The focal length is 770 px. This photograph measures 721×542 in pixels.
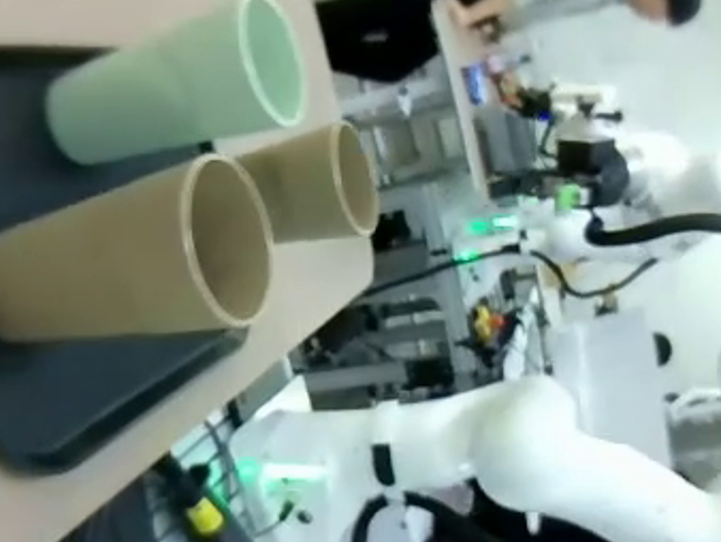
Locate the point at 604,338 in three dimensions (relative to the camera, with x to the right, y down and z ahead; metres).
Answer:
(0.793, 0.212, 2.430)

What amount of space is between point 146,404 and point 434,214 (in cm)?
180.8

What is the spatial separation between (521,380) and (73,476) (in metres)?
0.58

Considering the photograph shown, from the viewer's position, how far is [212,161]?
0.38 metres

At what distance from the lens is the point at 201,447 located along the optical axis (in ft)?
2.79

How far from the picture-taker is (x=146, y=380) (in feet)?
1.81

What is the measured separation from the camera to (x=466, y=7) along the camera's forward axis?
7.723ft

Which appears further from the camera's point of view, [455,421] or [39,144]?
[455,421]

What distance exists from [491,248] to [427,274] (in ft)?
0.75

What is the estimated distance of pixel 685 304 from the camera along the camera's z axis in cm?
474.0

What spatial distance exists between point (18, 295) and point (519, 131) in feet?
7.40

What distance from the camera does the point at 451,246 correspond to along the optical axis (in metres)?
2.28

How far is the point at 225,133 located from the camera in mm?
475

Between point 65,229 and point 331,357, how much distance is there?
2.30 meters

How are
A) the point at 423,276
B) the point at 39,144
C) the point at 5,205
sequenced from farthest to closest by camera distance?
the point at 423,276 → the point at 39,144 → the point at 5,205

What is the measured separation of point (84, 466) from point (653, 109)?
480.2 centimetres

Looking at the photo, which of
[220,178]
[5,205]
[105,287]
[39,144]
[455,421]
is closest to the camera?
[105,287]

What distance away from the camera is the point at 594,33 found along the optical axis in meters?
4.63

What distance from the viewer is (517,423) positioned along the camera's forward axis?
845 mm

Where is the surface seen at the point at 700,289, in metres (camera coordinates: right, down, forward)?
(2.201, 0.101, 4.701)

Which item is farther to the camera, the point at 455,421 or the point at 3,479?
the point at 455,421

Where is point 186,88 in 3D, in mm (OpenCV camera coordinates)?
(-101, -108, 440)

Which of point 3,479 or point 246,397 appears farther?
point 246,397
